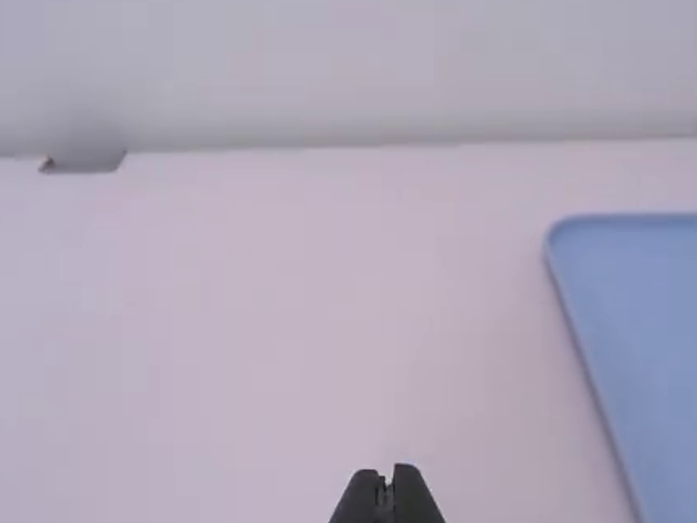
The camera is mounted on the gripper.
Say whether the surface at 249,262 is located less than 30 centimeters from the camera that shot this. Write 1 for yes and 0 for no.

0

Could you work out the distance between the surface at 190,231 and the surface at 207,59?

roughly 17.0 centimeters

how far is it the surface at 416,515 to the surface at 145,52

roughly 53.3 centimeters

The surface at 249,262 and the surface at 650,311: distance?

roughly 24.9 centimeters

